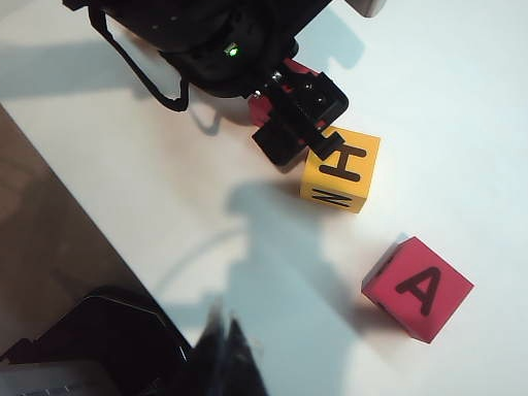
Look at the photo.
| the block located at [419, 288] lateral side relative to the gripper | right |
| approach-axis distance from fingertips to the block located at [419, 288] | 0.164 m |
